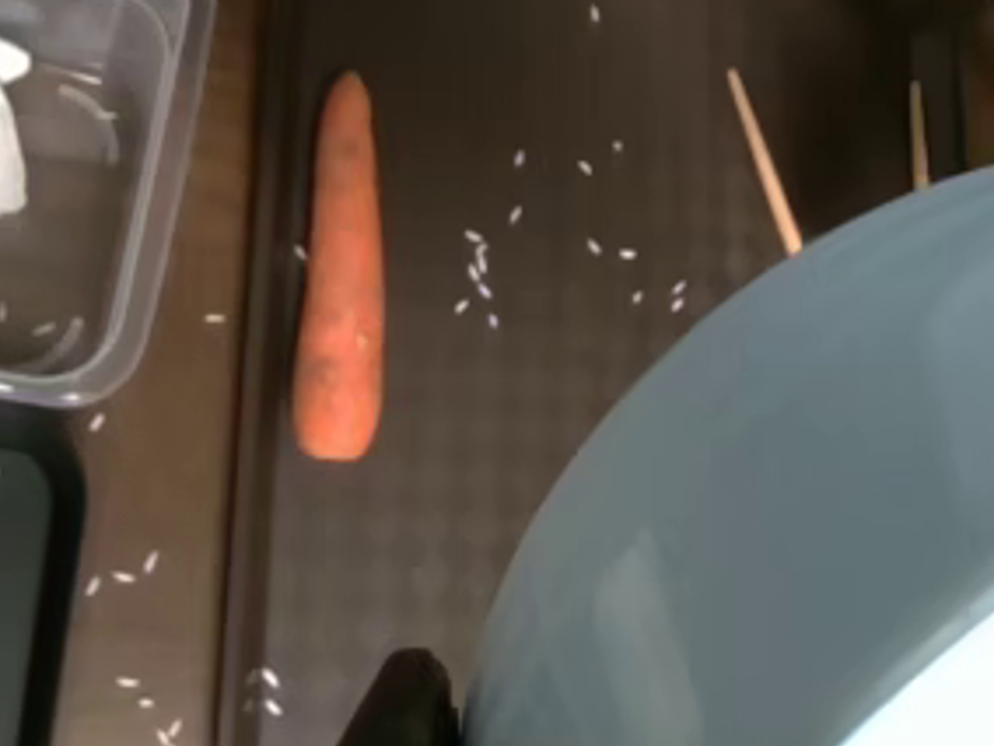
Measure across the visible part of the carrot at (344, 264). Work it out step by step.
True size ≈ 13.7 cm
Endpoints: (333, 460), (356, 76)
Size in pixels = sqrt((356 - 333)^2 + (460 - 76)^2) = 385 px
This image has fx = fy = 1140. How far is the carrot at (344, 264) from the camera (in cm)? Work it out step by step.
Distance = focal length * true size / size in pixels = 1140 * 13.7 / 385 = 40.6 cm
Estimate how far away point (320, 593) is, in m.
0.376
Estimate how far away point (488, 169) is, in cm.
42.6
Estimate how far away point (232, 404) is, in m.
0.381
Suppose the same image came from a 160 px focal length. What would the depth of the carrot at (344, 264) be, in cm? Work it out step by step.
Distance = focal length * true size / size in pixels = 160 * 13.7 / 385 = 5.7 cm
